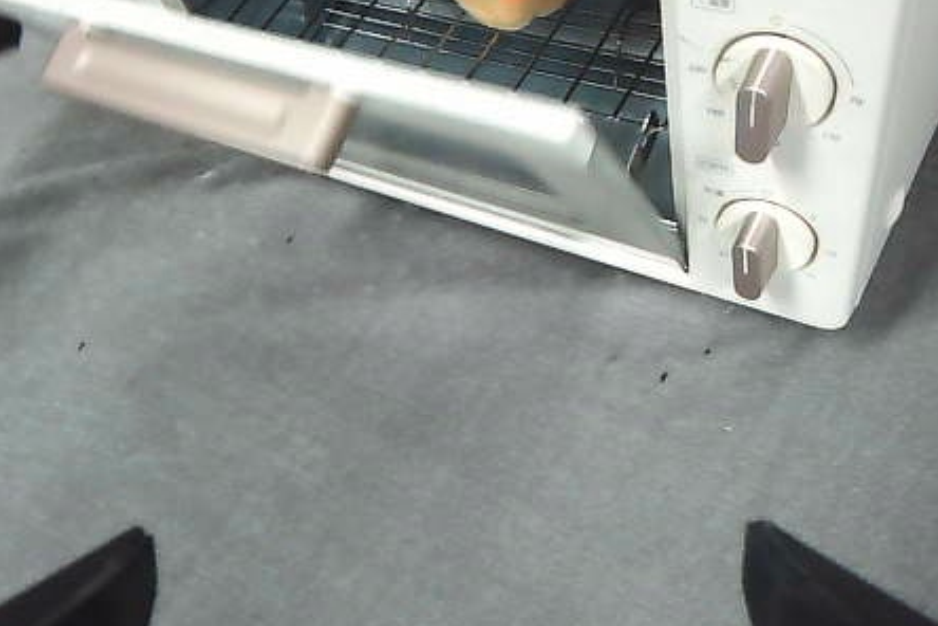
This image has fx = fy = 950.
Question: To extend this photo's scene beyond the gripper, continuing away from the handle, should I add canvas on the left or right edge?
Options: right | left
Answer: right

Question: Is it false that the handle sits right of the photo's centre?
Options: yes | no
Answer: yes

